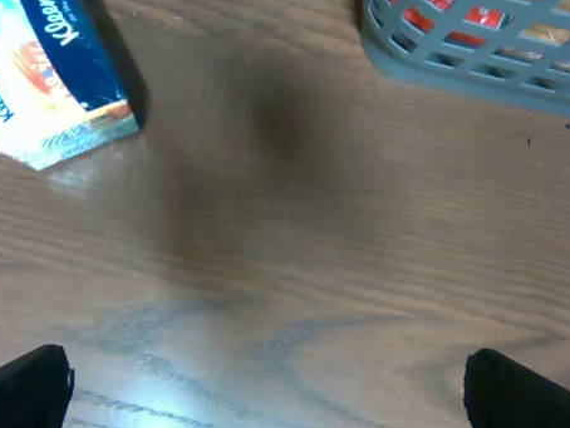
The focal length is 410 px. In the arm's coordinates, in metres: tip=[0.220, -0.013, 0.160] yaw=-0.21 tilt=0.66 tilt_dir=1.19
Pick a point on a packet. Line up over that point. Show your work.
Packet: at (50, 93)
Where the gripper would land: (228, 327)
Gap right in the image ≈ -0.103 m
Gap up in the image ≈ 0.126 m
Image right, in the arm's axes = (cos(yaw), sin(yaw)) = (cos(-0.21), sin(-0.21)) = (0.978, -0.208)
Image up, in the arm's axes = (-sin(yaw), cos(yaw)) = (0.208, 0.978)
Move = gap right · image right + gap up · image up = -0.103 · (0.978, -0.208) + 0.126 · (0.208, 0.978) = (-0.075, 0.145) m
Target = tip + move = (0.220, -0.013) + (-0.075, 0.145) = (0.145, 0.132) m
Length of the move = √((-0.075)² + 0.145²) = 0.163 m
Lined up before moving (within 0.02 m)? 0.163 ≥ 0.02, so no
